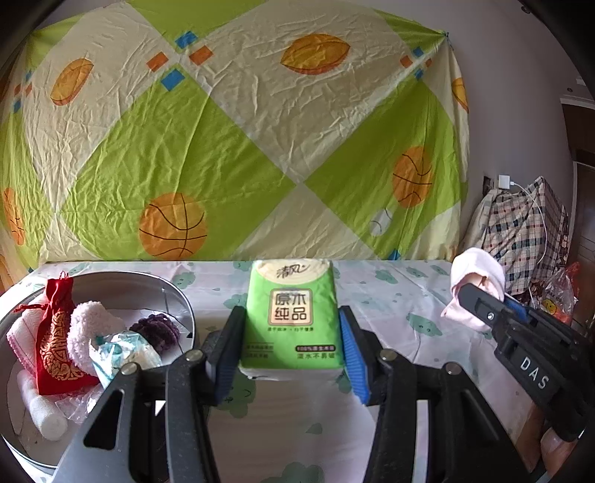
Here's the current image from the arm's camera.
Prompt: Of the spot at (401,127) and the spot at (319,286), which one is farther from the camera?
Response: spot at (401,127)

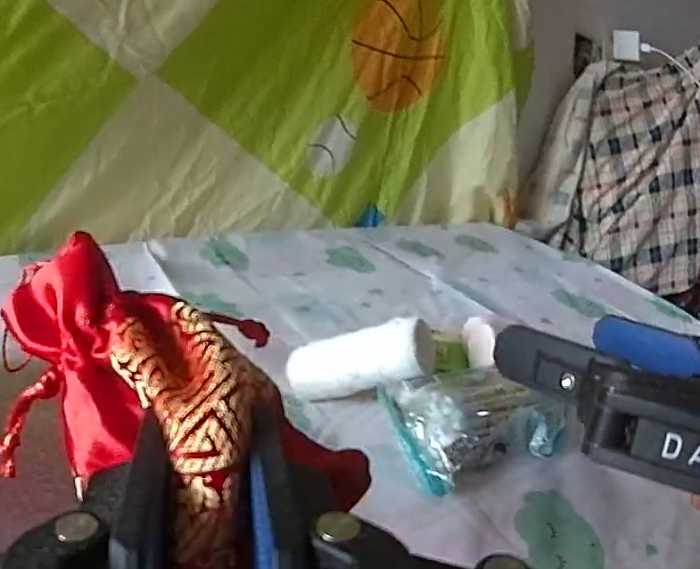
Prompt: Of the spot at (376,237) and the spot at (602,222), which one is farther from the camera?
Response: spot at (602,222)

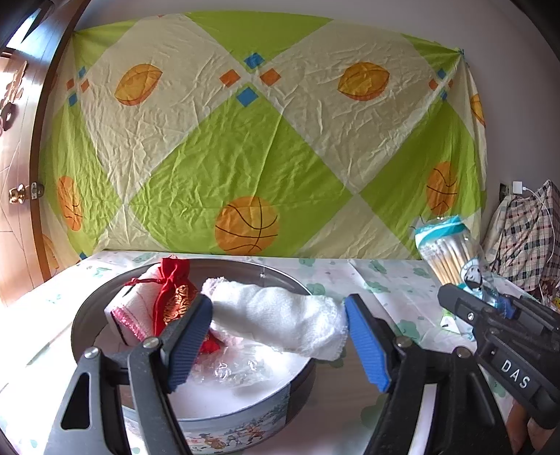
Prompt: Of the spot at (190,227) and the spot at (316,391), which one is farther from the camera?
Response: spot at (190,227)

